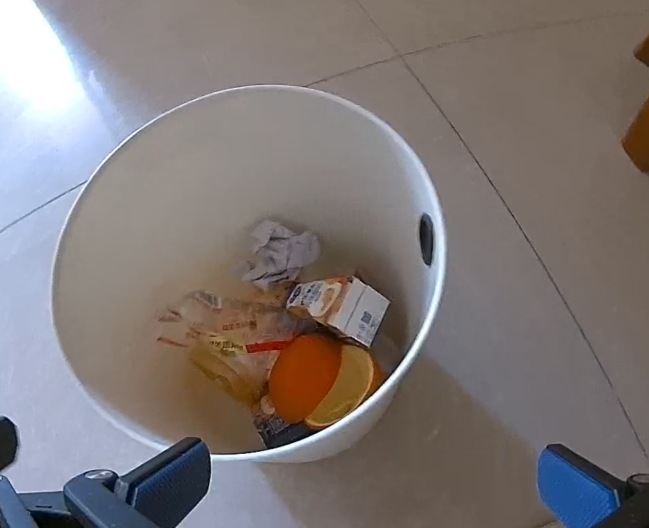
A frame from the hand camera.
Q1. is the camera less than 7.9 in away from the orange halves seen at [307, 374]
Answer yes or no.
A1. No

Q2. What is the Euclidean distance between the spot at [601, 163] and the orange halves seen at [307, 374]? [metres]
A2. About 0.493 m

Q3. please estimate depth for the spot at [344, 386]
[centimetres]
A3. About 42.5 cm

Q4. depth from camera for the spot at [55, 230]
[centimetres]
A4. About 66.6 cm

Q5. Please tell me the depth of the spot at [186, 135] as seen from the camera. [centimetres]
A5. About 37.7 cm

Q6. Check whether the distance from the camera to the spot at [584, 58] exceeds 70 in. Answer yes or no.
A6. No

